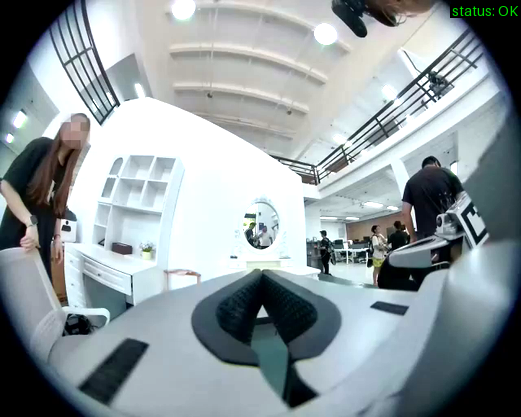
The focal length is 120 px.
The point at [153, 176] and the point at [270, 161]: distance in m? approx. 1.58 m
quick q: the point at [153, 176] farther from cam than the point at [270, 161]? no
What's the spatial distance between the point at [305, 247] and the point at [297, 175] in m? approx. 1.12 m
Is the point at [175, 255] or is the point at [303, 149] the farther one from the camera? the point at [303, 149]
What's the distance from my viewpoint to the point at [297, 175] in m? approx. 1.90 m
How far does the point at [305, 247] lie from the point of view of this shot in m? approx. 1.58 m
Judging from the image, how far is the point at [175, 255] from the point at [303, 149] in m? approx. 6.17 m
